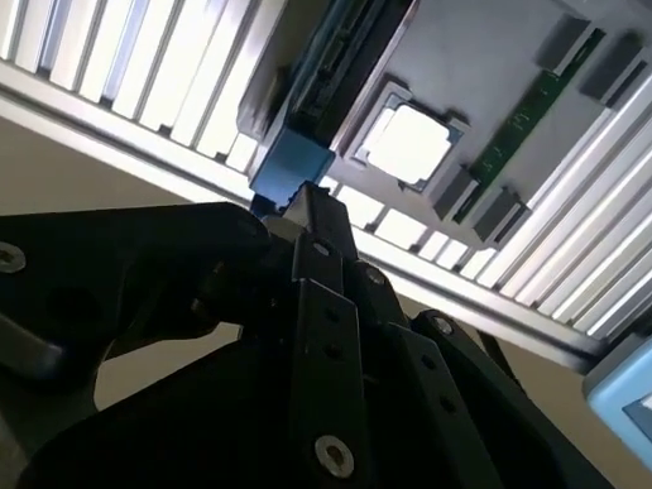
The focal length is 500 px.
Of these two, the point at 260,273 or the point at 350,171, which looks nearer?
the point at 260,273

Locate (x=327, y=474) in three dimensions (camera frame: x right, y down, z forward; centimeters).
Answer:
(0.0, 2.9, 6.4)

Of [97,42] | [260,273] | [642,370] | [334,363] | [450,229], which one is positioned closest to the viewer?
[334,363]

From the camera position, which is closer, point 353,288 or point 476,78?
point 353,288

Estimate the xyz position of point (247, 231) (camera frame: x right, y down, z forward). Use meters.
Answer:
(-0.018, -0.003, 0.111)

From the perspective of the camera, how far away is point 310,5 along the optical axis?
0.283 metres

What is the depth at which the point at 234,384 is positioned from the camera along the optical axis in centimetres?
8.1

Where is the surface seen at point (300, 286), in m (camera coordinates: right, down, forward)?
(-0.005, 0.008, 0.099)

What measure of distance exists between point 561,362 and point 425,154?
25.1cm

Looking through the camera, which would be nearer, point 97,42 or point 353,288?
point 353,288

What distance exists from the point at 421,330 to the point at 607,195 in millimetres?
308

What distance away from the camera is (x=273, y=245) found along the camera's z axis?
12.0 centimetres

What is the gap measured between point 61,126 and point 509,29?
287mm

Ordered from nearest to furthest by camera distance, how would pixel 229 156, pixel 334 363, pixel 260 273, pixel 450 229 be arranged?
1. pixel 334 363
2. pixel 260 273
3. pixel 229 156
4. pixel 450 229

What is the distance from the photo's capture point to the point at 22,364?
0.212 ft

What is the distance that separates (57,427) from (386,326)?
64 mm

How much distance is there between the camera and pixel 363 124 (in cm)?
30.9

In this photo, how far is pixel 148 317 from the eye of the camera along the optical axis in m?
0.097

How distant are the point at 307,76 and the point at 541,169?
235 millimetres

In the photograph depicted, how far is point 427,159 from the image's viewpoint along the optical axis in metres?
0.325

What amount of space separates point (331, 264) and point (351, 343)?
32 mm

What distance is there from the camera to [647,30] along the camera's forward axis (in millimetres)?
301

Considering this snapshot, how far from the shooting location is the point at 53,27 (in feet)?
0.939
